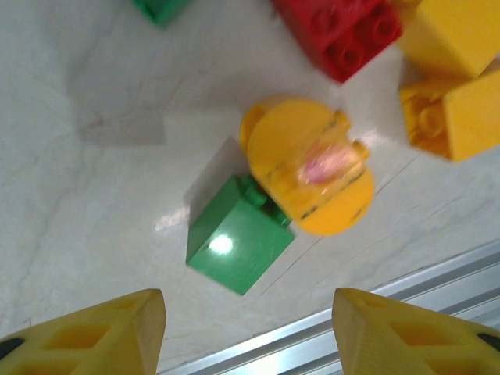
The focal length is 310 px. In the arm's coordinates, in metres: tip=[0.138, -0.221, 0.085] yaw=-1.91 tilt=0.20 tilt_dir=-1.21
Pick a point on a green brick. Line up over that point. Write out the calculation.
Green brick: at (238, 244)
Going straight down, the gripper lands at: (232, 238)
Error right in the image ≈ 0.002 m
Error up in the image ≈ -0.003 m
Image right, in the arm's axes = (cos(yaw), sin(yaw)) = (cos(-1.91), sin(-1.91)) = (-0.333, -0.943)
Image up, in the arm's axes = (-sin(yaw), cos(yaw)) = (0.943, -0.333)
Move = error right * image right + error up * image up = 0.002 * (-0.333, -0.943) + (-0.003) * (0.943, -0.333) = (-0.003, -0.001) m
Goal = tip + move = (0.138, -0.221) + (-0.003, -0.001) = (0.135, -0.222) m
Length of the move = sqrt((-0.003)^2 + (-0.001)^2) = 0.003 m
Lined up before the move (within 0.02 m)? 0.003 < 0.02, so yes
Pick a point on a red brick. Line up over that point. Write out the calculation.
Red brick: at (340, 31)
Going straight down, the gripper lands at: (232, 238)
Error right in the image ≈ 0.043 m
Error up in the image ≈ 0.082 m
Image right, in the arm's axes = (cos(yaw), sin(yaw)) = (cos(-1.91), sin(-1.91)) = (-0.333, -0.943)
Image up, in the arm's axes = (-sin(yaw), cos(yaw)) = (0.943, -0.333)
Move = error right * image right + error up * image up = 0.043 * (-0.333, -0.943) + 0.082 * (0.943, -0.333) = (0.063, -0.068) m
Goal = tip + move = (0.138, -0.221) + (0.063, -0.068) = (0.201, -0.289) m
Length of the move = sqrt(0.063^2 + (-0.068)^2) = 0.093 m
Lined up before the move (within 0.02 m)? 0.093 >= 0.02, so no
